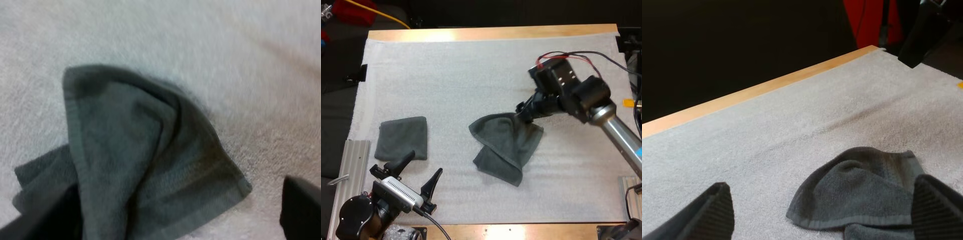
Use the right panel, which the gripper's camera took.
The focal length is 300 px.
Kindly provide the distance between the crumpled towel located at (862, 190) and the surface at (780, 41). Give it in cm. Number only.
103.1

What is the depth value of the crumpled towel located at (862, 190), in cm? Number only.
43.8

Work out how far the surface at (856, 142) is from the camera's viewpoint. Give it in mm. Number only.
559

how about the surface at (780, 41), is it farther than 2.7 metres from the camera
No

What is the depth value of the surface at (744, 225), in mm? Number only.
434

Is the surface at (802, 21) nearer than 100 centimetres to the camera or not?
No

